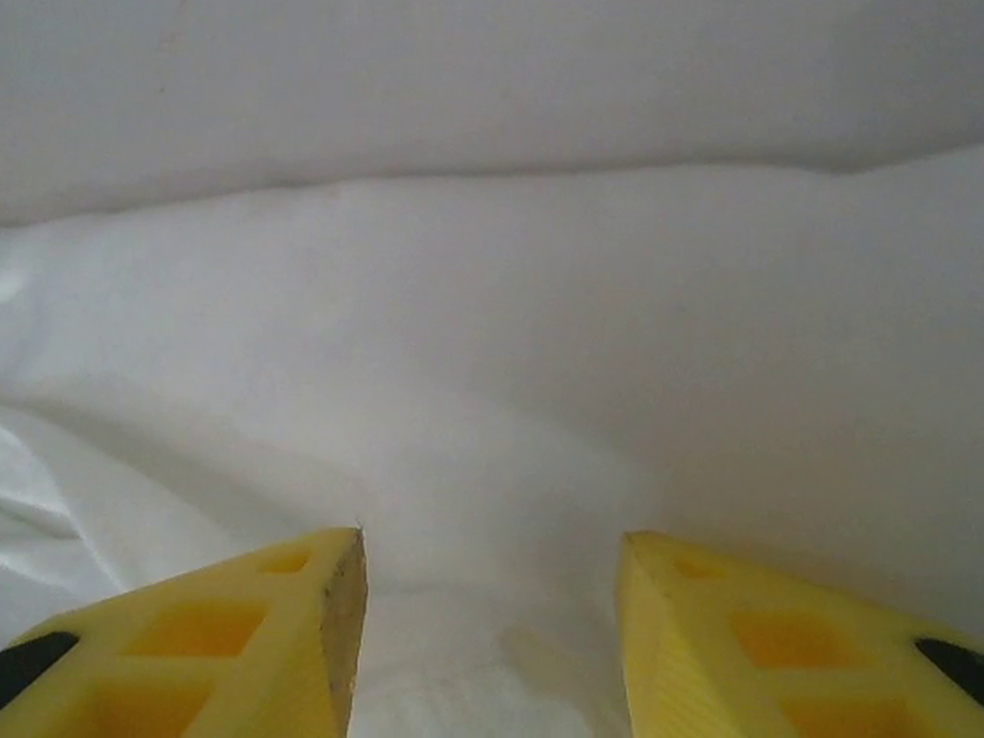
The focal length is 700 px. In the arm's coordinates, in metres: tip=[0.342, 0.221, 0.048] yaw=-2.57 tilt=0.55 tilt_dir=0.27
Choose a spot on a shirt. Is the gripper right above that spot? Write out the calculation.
Shirt: pixel (538, 365)
Spot straight below the gripper: (578, 467)
Gap right in the image ≈ -0.008 m
Gap up in the image ≈ 0.017 m
Image right, in the arm's axes = (cos(yaw), sin(yaw)) = (cos(-2.57), sin(-2.57)) = (-0.841, -0.541)
Image up, in the arm's axes = (-sin(yaw), cos(yaw)) = (0.541, -0.841)
Move = gap right × image right + gap up × image up = -0.008 × (-0.841, -0.541) + 0.017 × (0.541, -0.841) = (0.016, -0.010) m
Target = tip + move = (0.342, 0.221) + (0.016, -0.010) = (0.358, 0.211) m
Length of the move = √(0.016² + (-0.010)²) = 0.019 m
Lined up (within 0.02 m)? 0.019 < 0.02, so yes
